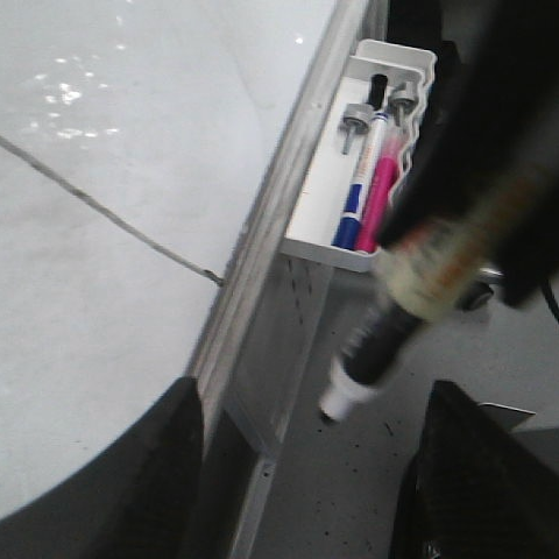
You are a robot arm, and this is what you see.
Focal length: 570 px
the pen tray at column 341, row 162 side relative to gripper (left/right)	right
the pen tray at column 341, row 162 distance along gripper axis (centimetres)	37.0
